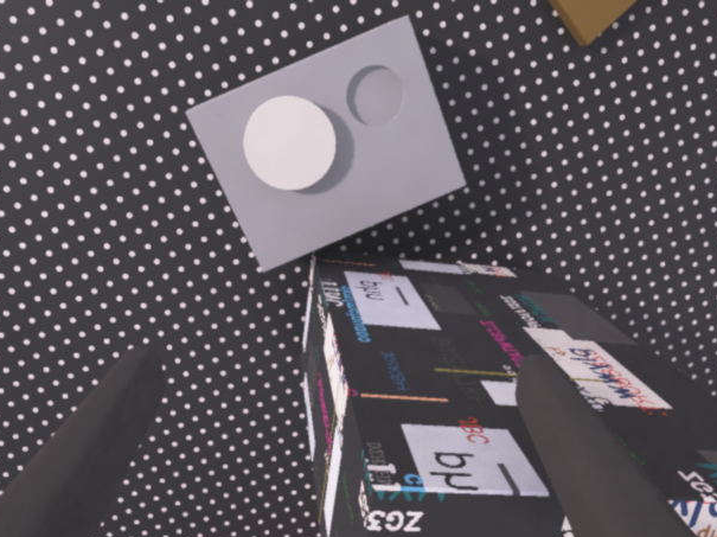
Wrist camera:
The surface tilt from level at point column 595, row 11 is 0 deg.
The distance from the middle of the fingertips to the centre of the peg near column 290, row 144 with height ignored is 0.025 m.
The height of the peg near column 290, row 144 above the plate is 0.008 m.
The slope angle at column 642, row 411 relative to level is 90 deg.
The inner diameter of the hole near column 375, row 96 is 0.031 m.
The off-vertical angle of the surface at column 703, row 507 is 89 deg.
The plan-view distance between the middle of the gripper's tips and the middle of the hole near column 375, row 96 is 0.063 m.
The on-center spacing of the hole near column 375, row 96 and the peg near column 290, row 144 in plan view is 0.051 m.
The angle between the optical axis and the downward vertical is 19 deg.
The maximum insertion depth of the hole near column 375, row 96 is 0.004 m.
